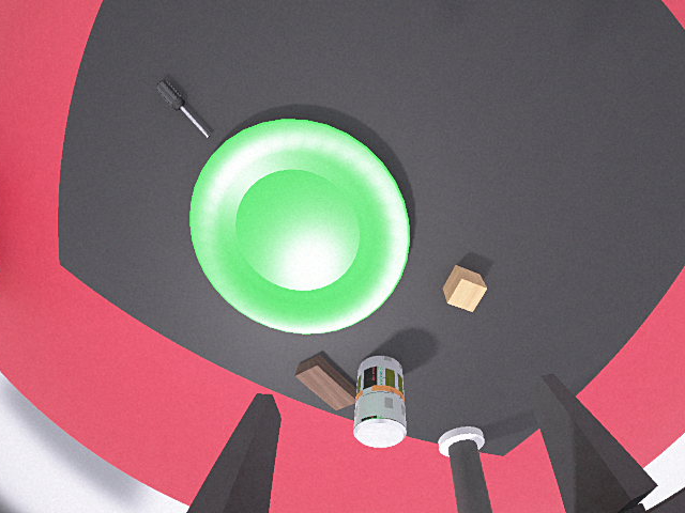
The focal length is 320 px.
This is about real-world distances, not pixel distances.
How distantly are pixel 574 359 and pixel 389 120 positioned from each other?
0.482 meters

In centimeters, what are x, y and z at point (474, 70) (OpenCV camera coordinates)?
(13.3, -19.9, 27.9)

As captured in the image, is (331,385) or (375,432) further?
(331,385)

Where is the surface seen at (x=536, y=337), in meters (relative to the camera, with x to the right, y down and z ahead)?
(0.289, 0.124, 0.411)

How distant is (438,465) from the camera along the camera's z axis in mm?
1802

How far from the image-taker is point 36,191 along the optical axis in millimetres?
1262

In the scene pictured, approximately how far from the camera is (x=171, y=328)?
18.94 inches

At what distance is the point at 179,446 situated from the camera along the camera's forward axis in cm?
209.1

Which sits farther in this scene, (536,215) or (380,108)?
(536,215)

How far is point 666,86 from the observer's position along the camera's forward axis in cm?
22.5

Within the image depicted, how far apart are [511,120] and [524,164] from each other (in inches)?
2.12

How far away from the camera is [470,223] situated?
353 mm

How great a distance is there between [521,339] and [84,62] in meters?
0.781

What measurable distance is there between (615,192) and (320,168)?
0.380 m

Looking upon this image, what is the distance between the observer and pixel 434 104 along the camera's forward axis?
0.991ft

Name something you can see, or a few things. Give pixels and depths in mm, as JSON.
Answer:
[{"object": "cube", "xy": [463, 289], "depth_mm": 350}, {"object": "block", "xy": [326, 383], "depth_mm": 455}, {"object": "plate", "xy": [300, 227], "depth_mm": 375}, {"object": "can", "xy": [380, 403], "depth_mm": 364}, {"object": "screwdriver", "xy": [177, 102], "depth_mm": 314}]

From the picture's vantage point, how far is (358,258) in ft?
1.254
